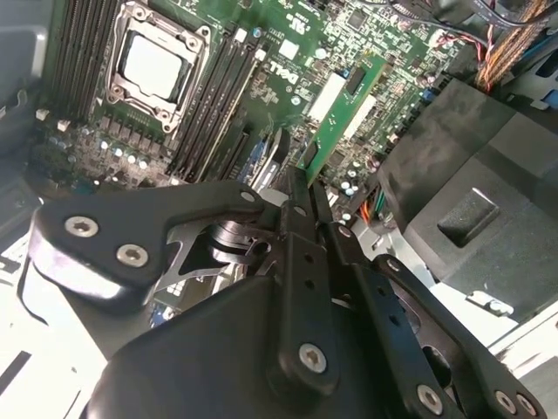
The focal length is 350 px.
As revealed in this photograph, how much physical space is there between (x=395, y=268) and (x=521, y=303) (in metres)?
0.15

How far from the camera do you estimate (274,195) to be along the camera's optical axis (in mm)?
140

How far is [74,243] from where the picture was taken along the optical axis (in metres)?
0.07

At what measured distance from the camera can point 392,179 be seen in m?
0.27

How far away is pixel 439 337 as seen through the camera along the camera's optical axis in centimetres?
10.0

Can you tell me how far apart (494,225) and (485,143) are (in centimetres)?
4.8

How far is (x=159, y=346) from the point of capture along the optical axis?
6.2 cm

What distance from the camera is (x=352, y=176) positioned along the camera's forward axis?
338 mm

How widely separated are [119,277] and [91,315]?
0.43 inches

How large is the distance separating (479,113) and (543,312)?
0.13 metres

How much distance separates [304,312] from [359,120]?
0.827 feet

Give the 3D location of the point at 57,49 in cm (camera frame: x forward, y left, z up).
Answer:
(29.6, 19.1, 13.7)

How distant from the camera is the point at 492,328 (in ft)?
0.74

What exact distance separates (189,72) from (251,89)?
5.5 cm

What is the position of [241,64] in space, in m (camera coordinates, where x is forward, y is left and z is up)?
(0.291, 0.031, 0.120)

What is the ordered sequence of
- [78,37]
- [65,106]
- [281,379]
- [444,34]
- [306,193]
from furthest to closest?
[65,106] > [78,37] > [444,34] > [306,193] > [281,379]

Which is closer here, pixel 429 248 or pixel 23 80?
pixel 429 248

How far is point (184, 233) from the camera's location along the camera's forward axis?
0.315ft

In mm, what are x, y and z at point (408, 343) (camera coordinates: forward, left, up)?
(80, -31, -32)

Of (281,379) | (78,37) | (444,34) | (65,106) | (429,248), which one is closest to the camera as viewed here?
(281,379)

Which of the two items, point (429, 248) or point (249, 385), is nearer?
point (249, 385)

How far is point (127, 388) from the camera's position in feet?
0.18

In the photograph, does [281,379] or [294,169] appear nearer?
[281,379]
